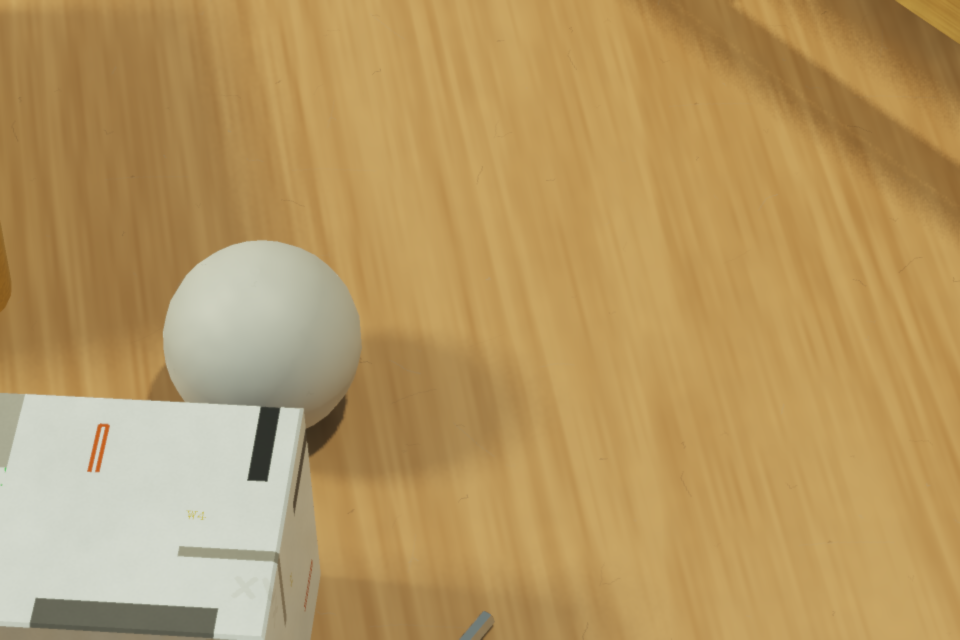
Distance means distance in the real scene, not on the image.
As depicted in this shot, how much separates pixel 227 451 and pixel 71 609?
2.28 inches

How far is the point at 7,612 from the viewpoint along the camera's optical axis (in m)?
0.700

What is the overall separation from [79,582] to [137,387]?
0.452 feet

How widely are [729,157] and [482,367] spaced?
0.109m

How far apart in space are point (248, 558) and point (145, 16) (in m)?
0.280

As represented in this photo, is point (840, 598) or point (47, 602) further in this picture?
point (840, 598)

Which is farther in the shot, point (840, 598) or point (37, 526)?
point (840, 598)

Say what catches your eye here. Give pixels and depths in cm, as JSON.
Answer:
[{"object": "ball", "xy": [263, 331], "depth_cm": 78.5}]

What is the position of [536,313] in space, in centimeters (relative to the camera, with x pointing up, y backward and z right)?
(0.2, -85.2, 1.6)

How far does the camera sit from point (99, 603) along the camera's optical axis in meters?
0.702

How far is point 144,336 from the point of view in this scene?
85.0 centimetres

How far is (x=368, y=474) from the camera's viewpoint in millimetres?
814

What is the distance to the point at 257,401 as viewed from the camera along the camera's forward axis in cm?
79.0

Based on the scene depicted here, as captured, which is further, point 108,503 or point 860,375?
point 860,375

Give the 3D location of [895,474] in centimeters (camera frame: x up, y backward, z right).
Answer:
(-4.1, -80.9, 11.1)

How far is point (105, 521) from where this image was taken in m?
0.718

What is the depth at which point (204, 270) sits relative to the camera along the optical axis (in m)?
0.799

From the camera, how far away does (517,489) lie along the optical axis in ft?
2.654
